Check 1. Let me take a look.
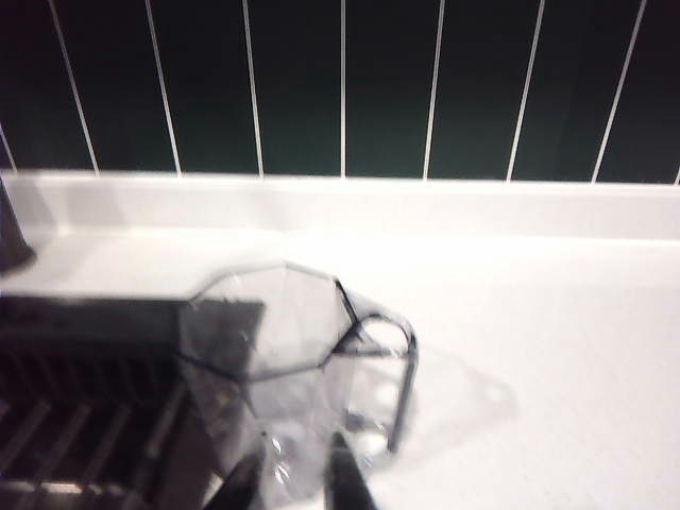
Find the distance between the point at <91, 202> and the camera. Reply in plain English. From the viewpoint of this photo, the point at <91, 202> is 45.6cm away.
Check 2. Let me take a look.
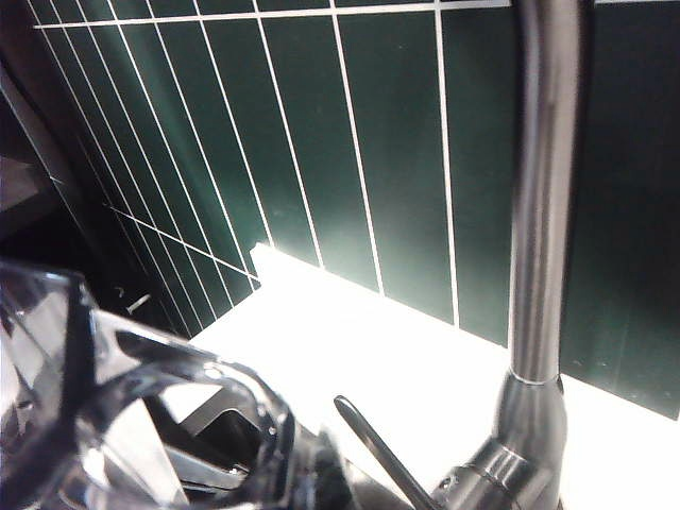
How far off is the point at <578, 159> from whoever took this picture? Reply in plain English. The distance between the lens and the point at <578, 159> is 16.6cm.
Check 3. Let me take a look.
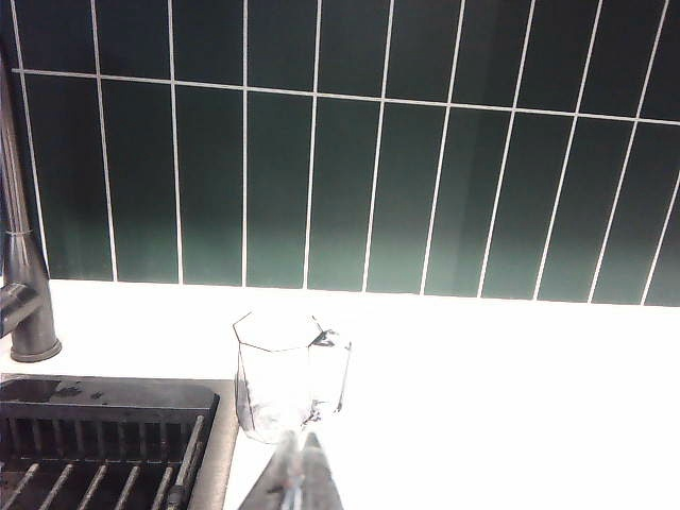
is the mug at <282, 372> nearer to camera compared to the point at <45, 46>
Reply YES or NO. YES
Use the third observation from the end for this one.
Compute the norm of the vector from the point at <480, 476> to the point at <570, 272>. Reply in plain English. The actual distance between the point at <480, 476> and the point at <570, 272> is close to 23.0cm.
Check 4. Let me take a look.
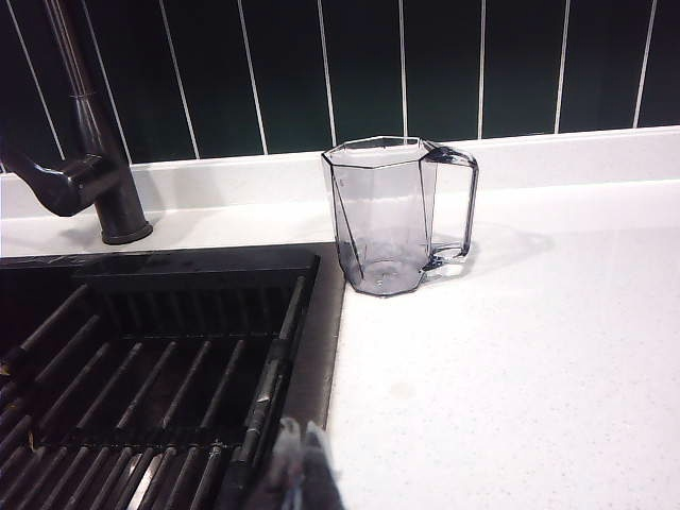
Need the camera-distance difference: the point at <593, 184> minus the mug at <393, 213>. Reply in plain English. Compared with the mug at <393, 213>, the point at <593, 184> is farther from the lens by 18.7cm.
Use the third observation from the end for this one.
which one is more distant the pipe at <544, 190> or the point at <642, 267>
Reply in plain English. Of the pipe at <544, 190> and the point at <642, 267>, the one farther from the camera is the point at <642, 267>.
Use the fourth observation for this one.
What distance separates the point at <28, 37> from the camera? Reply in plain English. The image puts the point at <28, 37> at a depth of 49.1cm.
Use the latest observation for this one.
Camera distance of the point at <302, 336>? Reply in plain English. From the lens, the point at <302, 336> is about 31.2cm away.
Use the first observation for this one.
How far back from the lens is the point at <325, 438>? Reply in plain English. Along the camera's viewing axis, the point at <325, 438> is 27.2cm out.
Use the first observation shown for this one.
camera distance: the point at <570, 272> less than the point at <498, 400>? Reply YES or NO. NO
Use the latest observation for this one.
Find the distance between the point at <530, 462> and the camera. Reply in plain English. In camera coordinates, the point at <530, 462> has a depth of 21.8cm.
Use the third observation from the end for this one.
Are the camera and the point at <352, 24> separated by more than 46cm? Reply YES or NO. NO
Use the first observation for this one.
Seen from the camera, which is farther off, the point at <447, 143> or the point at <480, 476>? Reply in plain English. For the point at <447, 143> versus the point at <480, 476>, the deeper object is the point at <447, 143>.
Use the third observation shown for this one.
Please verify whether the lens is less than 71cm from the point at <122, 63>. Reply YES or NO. YES
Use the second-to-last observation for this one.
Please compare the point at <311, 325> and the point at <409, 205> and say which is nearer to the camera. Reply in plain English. When the point at <311, 325> and the point at <409, 205> are compared by distance to the camera, the closer is the point at <311, 325>.
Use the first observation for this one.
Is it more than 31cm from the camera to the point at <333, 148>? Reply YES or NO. YES
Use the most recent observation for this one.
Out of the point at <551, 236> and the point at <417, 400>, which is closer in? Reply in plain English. Out of the point at <551, 236> and the point at <417, 400>, closest to the camera is the point at <417, 400>.
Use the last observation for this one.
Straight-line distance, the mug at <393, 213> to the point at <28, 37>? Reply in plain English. In the real scene, the mug at <393, 213> and the point at <28, 37> are separated by 43.8cm, point to point.
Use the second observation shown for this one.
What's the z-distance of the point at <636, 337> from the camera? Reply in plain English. The depth of the point at <636, 337> is 28.0cm.
